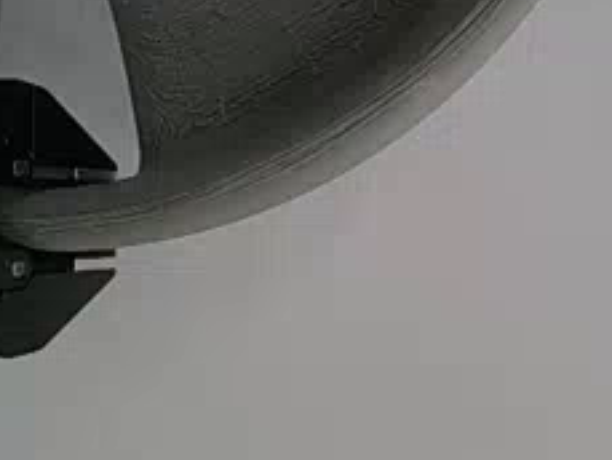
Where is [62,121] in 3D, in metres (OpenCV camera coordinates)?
(-0.054, -0.024, 0.133)

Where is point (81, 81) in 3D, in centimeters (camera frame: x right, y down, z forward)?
(-8.7, -5.8, 23.1)

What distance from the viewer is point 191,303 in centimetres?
23.5

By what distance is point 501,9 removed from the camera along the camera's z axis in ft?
0.358

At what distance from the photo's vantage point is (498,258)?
0.725ft

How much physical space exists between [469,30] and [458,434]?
0.566 ft

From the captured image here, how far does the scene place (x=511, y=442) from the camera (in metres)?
0.227

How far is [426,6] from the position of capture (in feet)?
0.430

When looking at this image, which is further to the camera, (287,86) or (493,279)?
(493,279)

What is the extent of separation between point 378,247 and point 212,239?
65mm

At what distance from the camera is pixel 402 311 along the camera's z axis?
227 mm

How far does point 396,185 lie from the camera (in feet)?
0.731

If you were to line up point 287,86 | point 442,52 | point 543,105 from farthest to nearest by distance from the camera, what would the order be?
point 543,105 → point 287,86 → point 442,52

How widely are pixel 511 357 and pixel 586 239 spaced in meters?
0.055

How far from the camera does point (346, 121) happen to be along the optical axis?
0.367 ft

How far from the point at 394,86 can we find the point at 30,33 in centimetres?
18.0

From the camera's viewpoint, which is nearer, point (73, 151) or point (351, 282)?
point (73, 151)

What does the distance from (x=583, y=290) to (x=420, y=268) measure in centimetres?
6.4

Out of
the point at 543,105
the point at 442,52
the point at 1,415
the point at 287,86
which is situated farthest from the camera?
the point at 1,415

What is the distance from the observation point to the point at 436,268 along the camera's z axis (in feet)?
0.735

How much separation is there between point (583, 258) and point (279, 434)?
0.140 m

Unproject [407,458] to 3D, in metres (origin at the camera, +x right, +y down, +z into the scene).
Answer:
(0.041, 0.092, 0.231)

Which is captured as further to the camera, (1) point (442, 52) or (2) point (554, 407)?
(2) point (554, 407)
